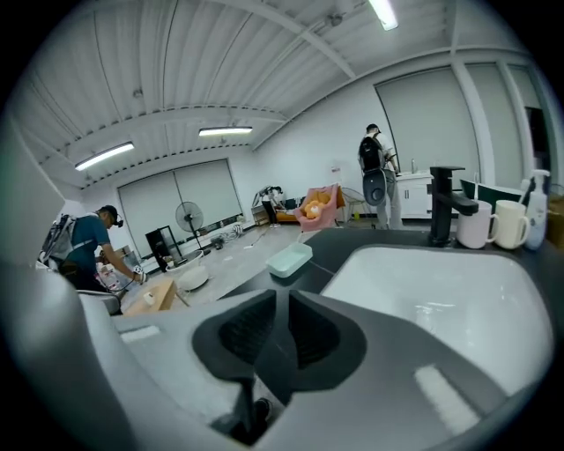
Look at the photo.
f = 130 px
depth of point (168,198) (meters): 3.0
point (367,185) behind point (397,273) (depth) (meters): 1.3
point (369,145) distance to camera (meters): 1.3
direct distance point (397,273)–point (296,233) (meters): 2.6
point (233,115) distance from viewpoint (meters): 2.1
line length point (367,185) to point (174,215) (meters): 4.5
